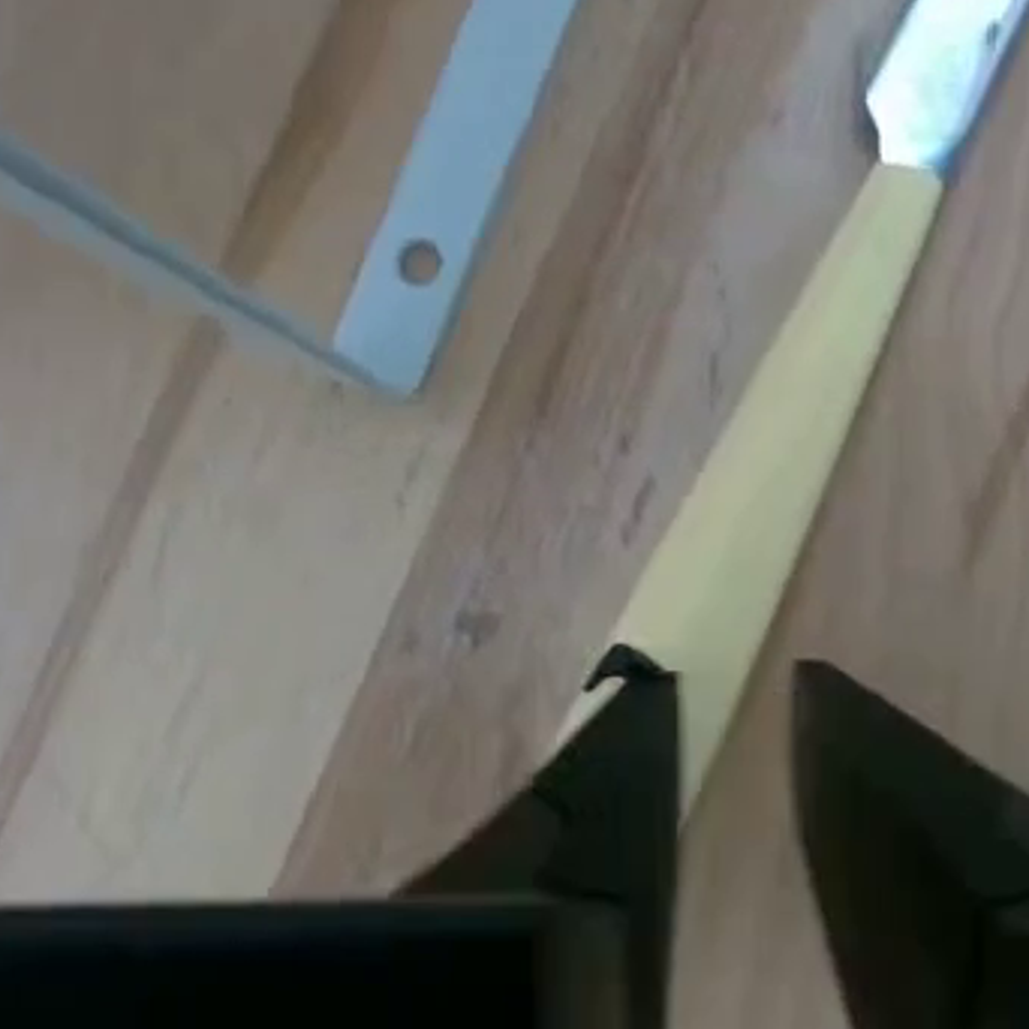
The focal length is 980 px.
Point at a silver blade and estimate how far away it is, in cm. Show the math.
Pixel: (967, 16)
Endpoints: (897, 33), (990, 81)
Size in the image = sqrt((990 - 897)**2 + (81 - 33)**2) = 105 px
Actual size ~ 1.4 cm
Distance from the camera = focal length * actual size / size in the image = 980 * 1.4 / 105 = 13.1 cm
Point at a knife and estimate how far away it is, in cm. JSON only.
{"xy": [699, 615], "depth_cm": 12.1}
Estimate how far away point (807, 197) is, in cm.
13.1
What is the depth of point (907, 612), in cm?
12.3
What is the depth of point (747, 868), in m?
0.120
